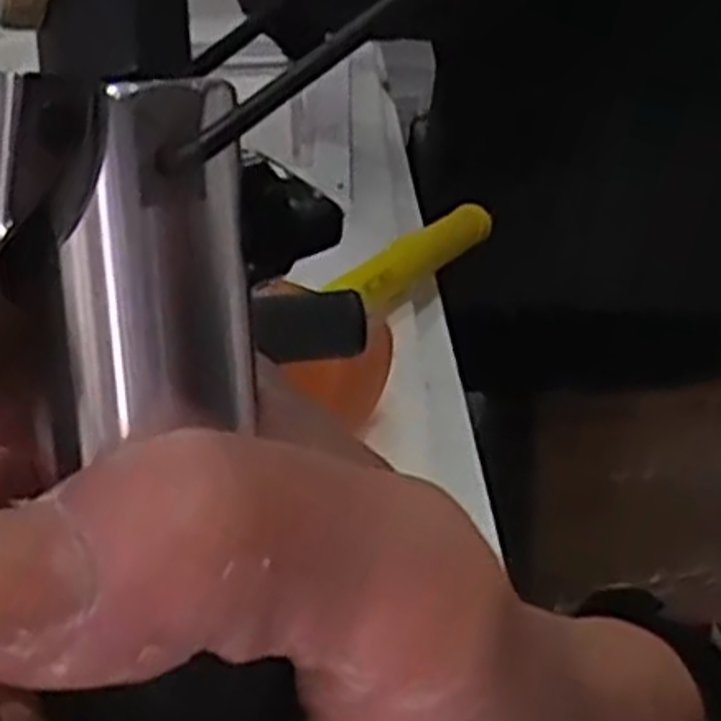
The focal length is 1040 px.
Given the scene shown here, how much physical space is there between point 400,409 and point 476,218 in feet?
0.728

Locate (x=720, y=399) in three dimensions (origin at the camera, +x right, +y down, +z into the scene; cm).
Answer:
(32.1, 3.4, 95.1)

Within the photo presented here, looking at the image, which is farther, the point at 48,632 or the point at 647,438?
the point at 647,438

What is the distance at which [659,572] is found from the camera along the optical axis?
1061 millimetres

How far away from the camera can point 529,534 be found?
1.057 metres

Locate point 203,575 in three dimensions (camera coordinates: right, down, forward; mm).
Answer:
(-16, 22, 107)

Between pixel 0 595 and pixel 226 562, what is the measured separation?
0.073ft

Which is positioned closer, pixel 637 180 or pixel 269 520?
pixel 269 520

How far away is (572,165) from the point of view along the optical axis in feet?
3.287

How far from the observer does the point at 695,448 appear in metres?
0.978

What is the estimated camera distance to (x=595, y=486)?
1001 mm

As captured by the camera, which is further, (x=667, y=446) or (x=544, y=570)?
(x=544, y=570)

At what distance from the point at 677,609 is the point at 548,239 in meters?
0.410

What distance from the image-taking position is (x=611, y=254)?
3.820ft

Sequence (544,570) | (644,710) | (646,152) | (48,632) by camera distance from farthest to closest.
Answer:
1. (544,570)
2. (646,152)
3. (644,710)
4. (48,632)

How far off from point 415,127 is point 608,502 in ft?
1.405

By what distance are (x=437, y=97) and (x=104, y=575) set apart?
95.0cm

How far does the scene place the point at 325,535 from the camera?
0.389 feet

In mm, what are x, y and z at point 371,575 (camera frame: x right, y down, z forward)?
(1, 24, 121)

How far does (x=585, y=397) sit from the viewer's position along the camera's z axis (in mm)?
935

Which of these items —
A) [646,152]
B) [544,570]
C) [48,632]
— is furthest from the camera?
[544,570]

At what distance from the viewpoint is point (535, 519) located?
1.042 m
